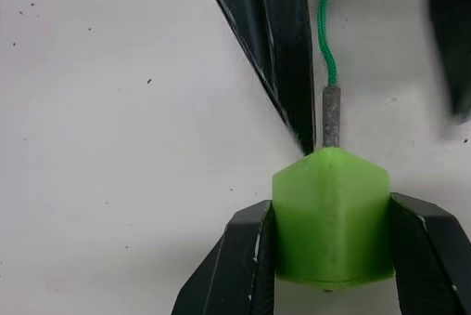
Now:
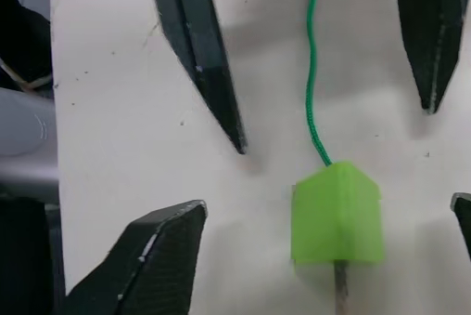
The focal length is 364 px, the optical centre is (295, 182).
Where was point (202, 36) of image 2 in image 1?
moved
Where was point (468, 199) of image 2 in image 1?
on the gripper
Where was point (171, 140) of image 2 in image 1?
[132, 87]
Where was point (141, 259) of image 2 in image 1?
on the gripper
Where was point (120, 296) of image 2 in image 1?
on the gripper
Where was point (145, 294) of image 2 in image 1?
on the gripper
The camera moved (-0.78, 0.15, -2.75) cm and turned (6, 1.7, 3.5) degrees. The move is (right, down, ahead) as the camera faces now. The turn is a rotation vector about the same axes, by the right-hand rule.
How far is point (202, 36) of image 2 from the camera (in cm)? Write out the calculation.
Same point in image 1: it moved, so can't triangulate
Estimated depth ≈ 10.1 cm
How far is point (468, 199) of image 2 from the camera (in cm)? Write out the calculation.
Same point in image 1: it moves with the camera, so can't triangulate
Estimated depth ≈ 9.4 cm
